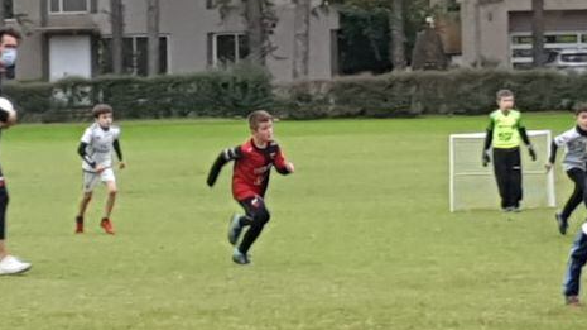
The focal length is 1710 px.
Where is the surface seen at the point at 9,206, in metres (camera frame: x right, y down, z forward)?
(-4.21, 0.61, 25.64)

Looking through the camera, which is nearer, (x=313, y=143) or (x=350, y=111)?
(x=313, y=143)

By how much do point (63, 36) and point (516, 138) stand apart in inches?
2012

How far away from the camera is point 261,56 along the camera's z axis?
212ft

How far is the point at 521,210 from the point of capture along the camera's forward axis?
2252 cm

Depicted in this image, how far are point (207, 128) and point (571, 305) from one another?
4066cm

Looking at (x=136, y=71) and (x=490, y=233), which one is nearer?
(x=490, y=233)

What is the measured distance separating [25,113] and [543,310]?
48.2 meters

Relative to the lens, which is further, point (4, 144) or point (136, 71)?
point (136, 71)

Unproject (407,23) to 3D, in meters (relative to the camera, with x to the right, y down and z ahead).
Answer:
(5.07, -6.31, 76.15)

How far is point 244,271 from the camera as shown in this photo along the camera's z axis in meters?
15.1

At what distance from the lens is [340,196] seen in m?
26.4

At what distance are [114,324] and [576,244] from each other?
3233 mm

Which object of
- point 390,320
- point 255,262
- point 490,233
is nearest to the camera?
point 390,320

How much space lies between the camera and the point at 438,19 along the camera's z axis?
75.8m

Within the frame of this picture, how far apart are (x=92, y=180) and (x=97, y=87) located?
38.0m

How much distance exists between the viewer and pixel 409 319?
1130cm

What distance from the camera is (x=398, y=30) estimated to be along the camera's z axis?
67142mm

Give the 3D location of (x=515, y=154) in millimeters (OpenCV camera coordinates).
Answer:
(2911, -131, 22329)

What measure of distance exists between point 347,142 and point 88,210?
19.9 meters

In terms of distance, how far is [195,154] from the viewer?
39.7 metres

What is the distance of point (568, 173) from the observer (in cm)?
1918

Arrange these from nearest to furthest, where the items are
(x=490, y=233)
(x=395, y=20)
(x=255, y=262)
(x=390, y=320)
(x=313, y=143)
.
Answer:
1. (x=390, y=320)
2. (x=255, y=262)
3. (x=490, y=233)
4. (x=313, y=143)
5. (x=395, y=20)
